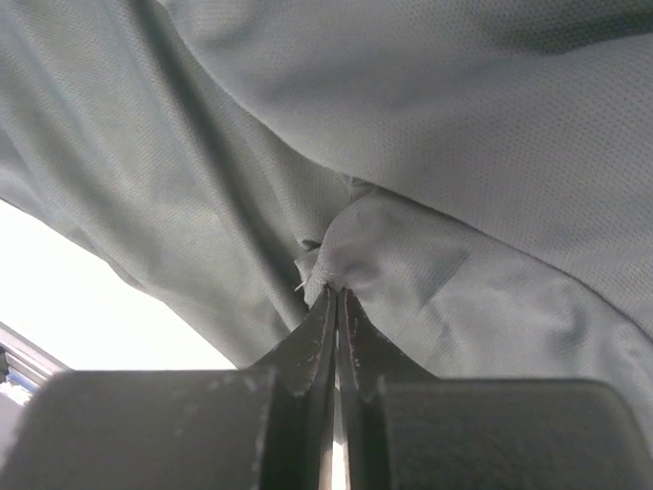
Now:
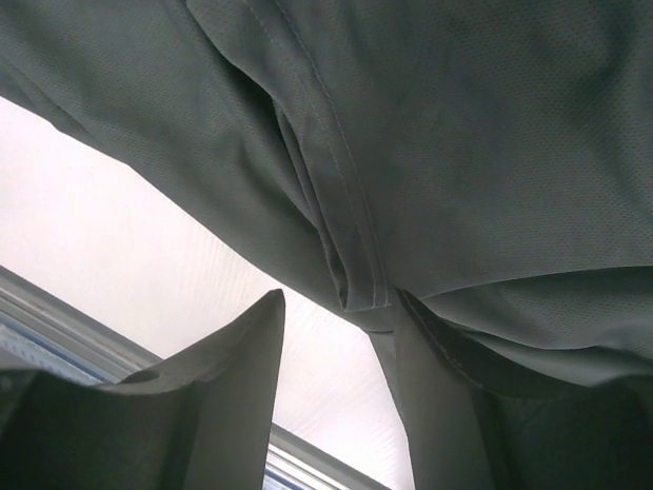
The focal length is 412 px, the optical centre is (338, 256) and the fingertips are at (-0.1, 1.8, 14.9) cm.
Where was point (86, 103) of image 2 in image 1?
[150, 272]
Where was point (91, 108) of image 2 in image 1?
[154, 278]
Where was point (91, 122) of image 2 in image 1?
[153, 287]
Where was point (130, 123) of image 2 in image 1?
[185, 289]
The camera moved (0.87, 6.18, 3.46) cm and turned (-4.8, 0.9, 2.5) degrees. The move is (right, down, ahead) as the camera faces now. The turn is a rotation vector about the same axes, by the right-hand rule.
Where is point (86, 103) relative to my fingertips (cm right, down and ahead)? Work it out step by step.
Match in image 1: (150, 272)
Lens distortion: small
With the camera's turn undone = (150, 272) rotated by (4.8, -0.9, -2.5) degrees = (142, 246)
Shift in y = 246 - 103 = 143 px
Pixels from centre = 246 - 256 = -10 px
Depth = (focal length × move down - pixels from centre × move ahead) / shift = (412 × 6.18 - (-10) × 3.46) / 143 = (2546.16 - (-34.6)) / 143 = 2580.76 / 143 = 18.0 cm
Right of the camera = (x - centre x) × depth / focal length = (86 - 338) × 18.0 / 412 = -11.0 cm
Down from the camera = (y - centre y) × depth / focal length = (103 - 256) × 18.0 / 412 = -6.7 cm
Offset = (right, down, depth) - fingertips = (-11.0, -6.7, 18.0) - (-0.1, 1.8, 14.9) = (-10.9, -8.5, 3.1) cm
Would the fingertips close on that exact spot? no
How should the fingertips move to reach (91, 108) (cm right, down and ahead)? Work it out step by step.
Match in image 1: (154, 278)
Lens distortion: small
With the camera's turn undone = (154, 278) rotated by (4.8, -0.9, -2.5) degrees = (147, 252)
Shift in y = 252 - 108 = 144 px
Pixels from centre = 252 - 256 = -4 px
Depth = (focal length × move down - pixels from centre × move ahead) / shift = (412 × 6.18 - (-4) × 3.46) / 144 = (2546.16 - (-13.84)) / 144 = 2560 / 144 = 17.8 cm
Right of the camera ≈ -10.8 cm
Down from the camera ≈ -6.5 cm
Offset = (right, down, depth) - fingertips = (-10.8, -6.5, 17.8) - (-0.1, 1.8, 14.9) = (-10.7, -8.3, 2.9) cm
Would the fingertips close on that exact spot? no
